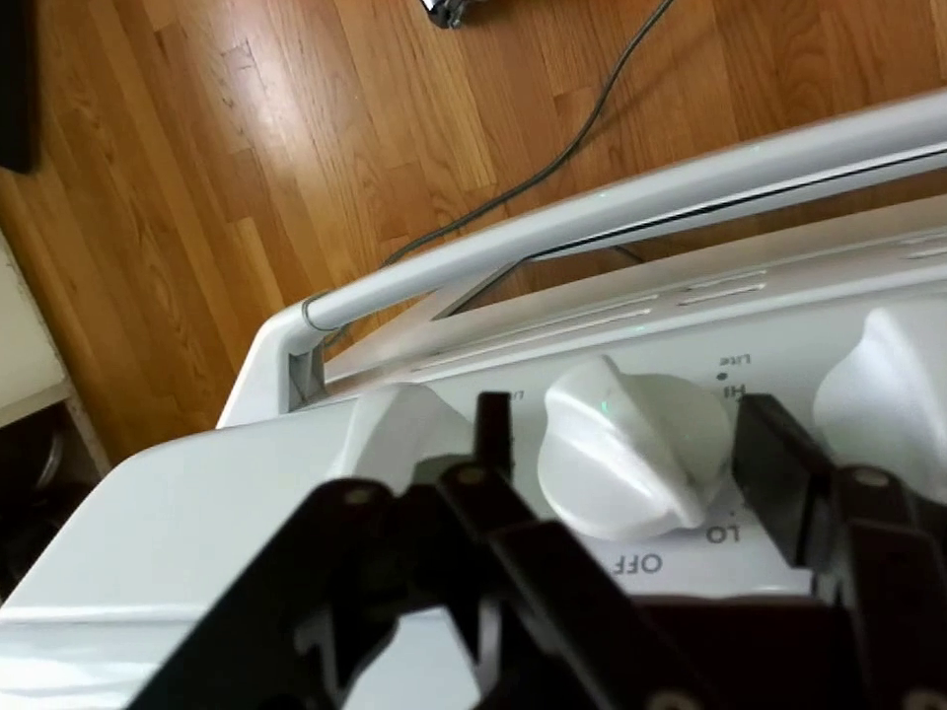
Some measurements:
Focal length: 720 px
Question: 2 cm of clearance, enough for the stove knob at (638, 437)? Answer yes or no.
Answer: no

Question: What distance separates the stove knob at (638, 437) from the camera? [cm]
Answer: 17.1 cm

